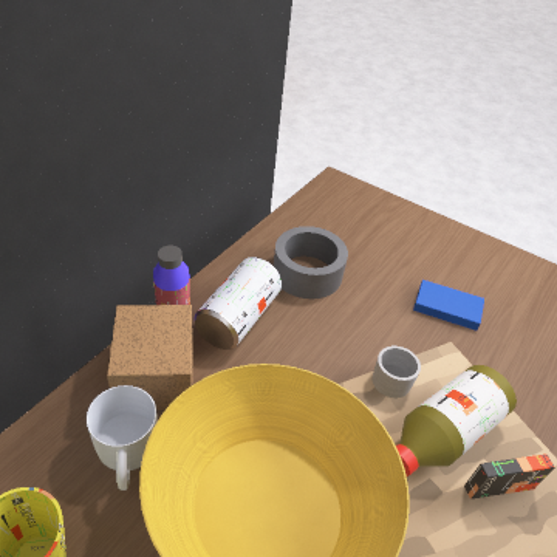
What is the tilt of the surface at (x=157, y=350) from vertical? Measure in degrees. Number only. 90
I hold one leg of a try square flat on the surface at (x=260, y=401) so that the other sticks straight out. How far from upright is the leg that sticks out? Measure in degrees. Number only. 57
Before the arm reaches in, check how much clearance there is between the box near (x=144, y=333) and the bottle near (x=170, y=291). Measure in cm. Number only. 3.0
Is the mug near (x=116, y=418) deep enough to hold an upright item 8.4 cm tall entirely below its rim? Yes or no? No.
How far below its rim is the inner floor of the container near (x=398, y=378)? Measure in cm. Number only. 3.3
